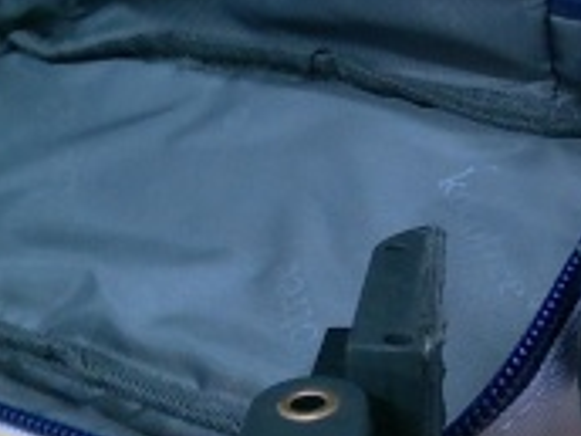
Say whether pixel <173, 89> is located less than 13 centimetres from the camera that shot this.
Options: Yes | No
No
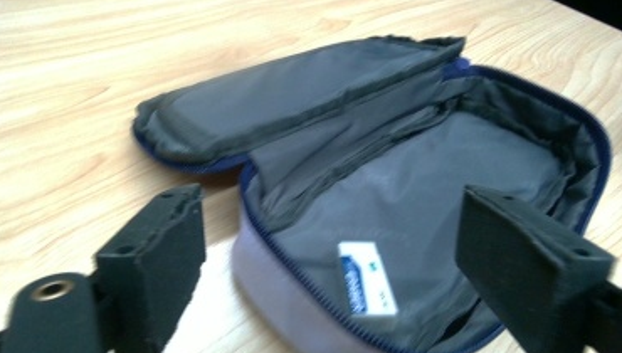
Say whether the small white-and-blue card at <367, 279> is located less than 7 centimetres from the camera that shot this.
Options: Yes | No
No
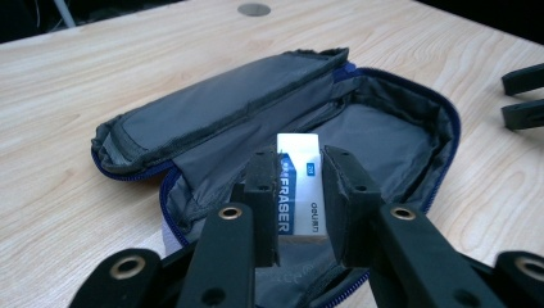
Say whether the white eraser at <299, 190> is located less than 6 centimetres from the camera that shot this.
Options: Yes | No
No
